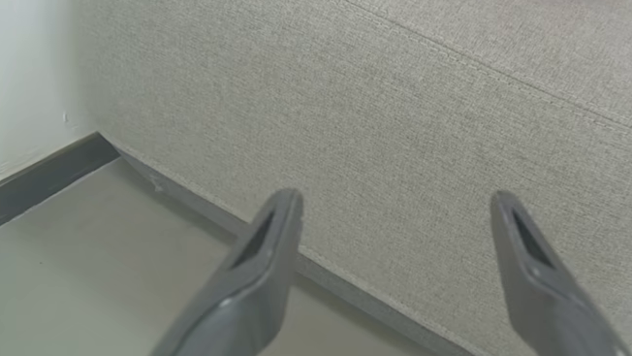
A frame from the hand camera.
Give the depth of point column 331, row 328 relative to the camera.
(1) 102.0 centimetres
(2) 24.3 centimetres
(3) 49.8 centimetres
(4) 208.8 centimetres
3
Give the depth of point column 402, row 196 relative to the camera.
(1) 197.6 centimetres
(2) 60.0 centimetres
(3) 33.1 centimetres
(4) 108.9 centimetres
3
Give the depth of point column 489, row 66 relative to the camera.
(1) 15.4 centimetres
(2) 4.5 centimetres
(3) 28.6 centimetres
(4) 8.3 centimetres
3
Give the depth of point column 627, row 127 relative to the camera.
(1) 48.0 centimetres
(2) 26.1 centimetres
2
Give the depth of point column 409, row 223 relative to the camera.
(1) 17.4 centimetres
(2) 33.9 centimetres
2
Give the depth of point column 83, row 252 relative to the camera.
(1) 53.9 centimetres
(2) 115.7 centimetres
1
